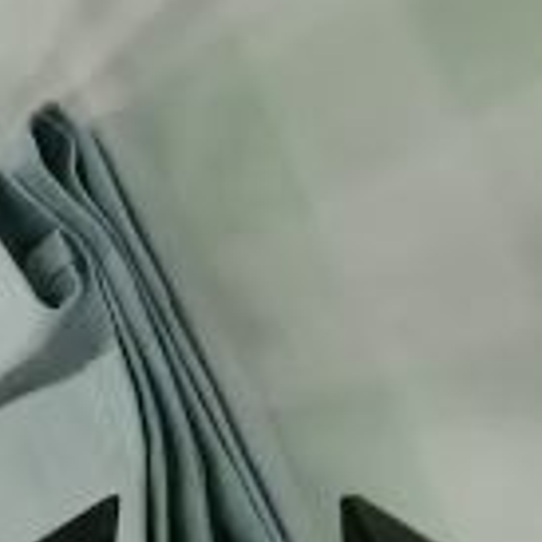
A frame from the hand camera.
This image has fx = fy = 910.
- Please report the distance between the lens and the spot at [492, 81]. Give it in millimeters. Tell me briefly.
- Looking through the camera, the spot at [492, 81] is about 166 mm away.
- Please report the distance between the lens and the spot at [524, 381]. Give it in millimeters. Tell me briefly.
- Looking through the camera, the spot at [524, 381] is about 180 mm away.
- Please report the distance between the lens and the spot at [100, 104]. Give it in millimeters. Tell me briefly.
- Looking through the camera, the spot at [100, 104] is about 236 mm away.
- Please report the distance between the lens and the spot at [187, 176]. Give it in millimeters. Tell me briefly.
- Looking through the camera, the spot at [187, 176] is about 223 mm away.
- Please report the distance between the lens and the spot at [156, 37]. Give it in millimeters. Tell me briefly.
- Looking through the camera, the spot at [156, 37] is about 216 mm away.
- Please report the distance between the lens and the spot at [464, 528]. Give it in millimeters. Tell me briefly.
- Looking through the camera, the spot at [464, 528] is about 197 mm away.
